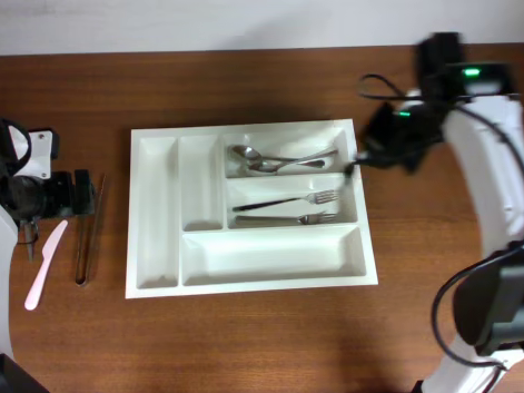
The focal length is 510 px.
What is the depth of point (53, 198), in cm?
71.5
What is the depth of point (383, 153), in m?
0.73
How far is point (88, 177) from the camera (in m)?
0.74
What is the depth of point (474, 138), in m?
0.54
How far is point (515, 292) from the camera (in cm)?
45.8
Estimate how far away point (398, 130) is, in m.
0.70
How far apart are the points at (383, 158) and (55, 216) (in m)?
0.48
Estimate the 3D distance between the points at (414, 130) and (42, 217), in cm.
52.6
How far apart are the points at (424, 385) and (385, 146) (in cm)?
33.0
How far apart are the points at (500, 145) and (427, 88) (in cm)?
11.8
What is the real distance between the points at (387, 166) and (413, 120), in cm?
8.2
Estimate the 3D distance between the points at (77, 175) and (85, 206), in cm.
4.8
